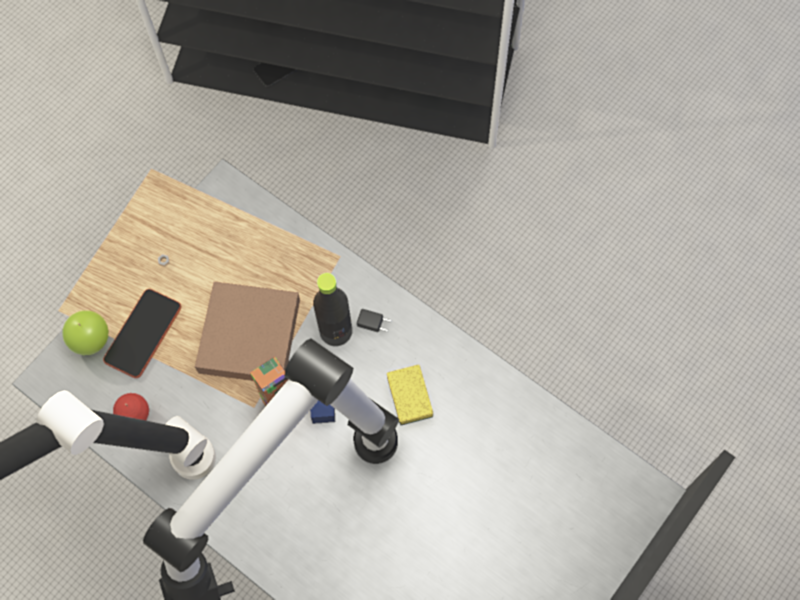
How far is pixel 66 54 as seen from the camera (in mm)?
3211

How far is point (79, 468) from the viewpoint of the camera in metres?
2.781

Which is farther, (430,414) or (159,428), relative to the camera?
(430,414)

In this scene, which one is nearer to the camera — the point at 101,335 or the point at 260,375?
the point at 260,375

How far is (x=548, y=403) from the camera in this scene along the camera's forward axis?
2.041 m

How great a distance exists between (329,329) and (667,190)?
4.445ft

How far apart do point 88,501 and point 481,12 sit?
1450 mm

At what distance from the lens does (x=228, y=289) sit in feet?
6.845

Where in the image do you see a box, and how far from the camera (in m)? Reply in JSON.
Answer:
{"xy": [246, 329], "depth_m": 2.058}

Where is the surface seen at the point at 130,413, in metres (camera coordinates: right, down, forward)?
(-0.460, 0.194, 1.988)

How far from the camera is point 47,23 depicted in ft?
10.662

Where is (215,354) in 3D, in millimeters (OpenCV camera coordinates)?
(-323, 95, 2041)

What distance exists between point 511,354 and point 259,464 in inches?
58.08

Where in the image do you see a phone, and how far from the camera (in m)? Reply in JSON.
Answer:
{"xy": [142, 333], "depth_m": 2.090}

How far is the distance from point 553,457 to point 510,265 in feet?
3.345

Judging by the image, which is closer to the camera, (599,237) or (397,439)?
(397,439)

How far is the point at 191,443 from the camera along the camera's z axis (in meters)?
1.873

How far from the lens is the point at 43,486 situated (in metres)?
2.767

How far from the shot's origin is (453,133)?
3.094m
